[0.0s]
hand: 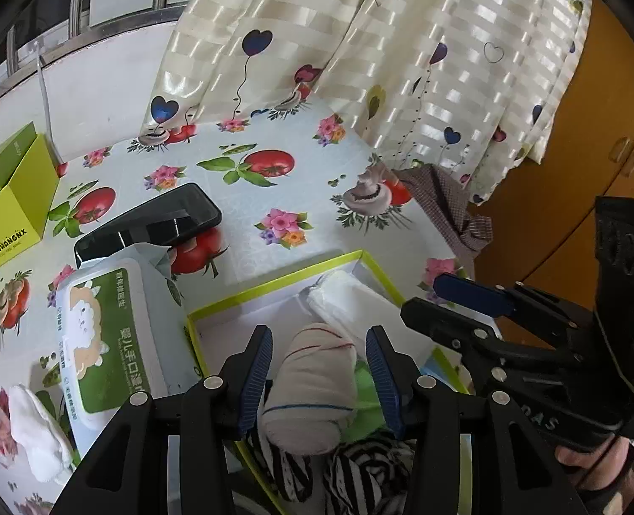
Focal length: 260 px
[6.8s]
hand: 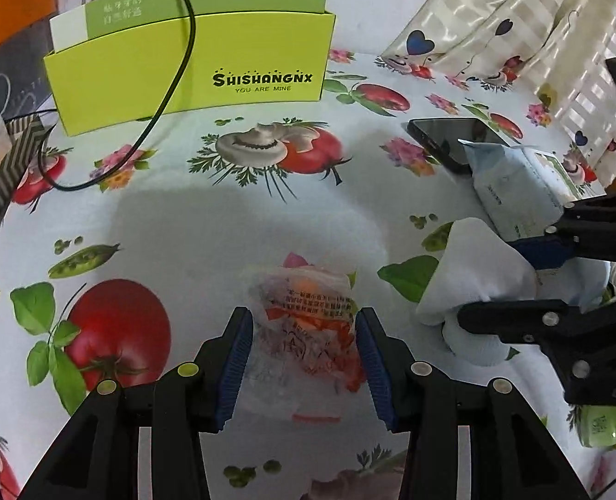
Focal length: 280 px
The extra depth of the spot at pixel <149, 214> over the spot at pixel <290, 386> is 3.8 cm.
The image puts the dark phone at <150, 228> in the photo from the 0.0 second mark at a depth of 21.9 cm.
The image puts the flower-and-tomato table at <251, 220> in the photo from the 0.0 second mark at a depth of 26.3 cm.
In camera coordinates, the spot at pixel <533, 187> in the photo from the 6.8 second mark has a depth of 14.9 cm.
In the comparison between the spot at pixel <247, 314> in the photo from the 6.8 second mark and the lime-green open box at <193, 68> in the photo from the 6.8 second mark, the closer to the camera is the spot at pixel <247, 314> in the photo from the 6.8 second mark.
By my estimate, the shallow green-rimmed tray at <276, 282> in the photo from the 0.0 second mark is 18.7 cm from the camera.
